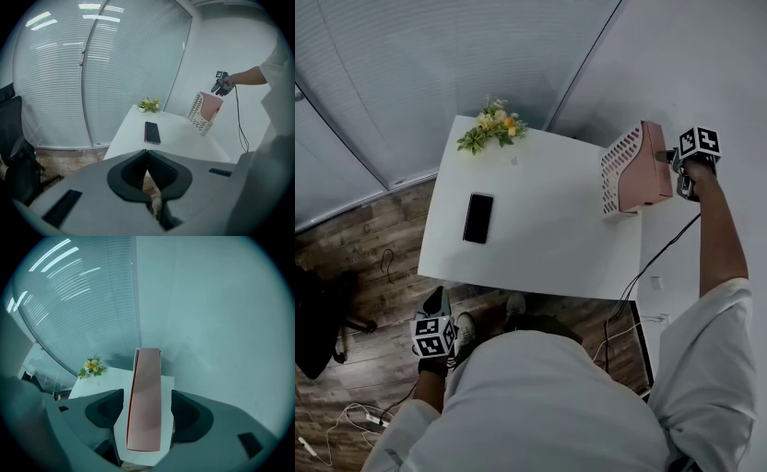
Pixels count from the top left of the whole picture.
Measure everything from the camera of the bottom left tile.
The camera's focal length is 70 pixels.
In this photo, of pixel (130, 330) and pixel (94, 368), the more distant one is pixel (130, 330).
From the camera's viewpoint, the farther of pixel (131, 303) and pixel (201, 339) is pixel (131, 303).
In this photo, of pixel (177, 369) and pixel (99, 313), the one closer to the camera is pixel (99, 313).
The segment joining pixel (177, 369) and pixel (94, 368) has a length of 0.718 m.
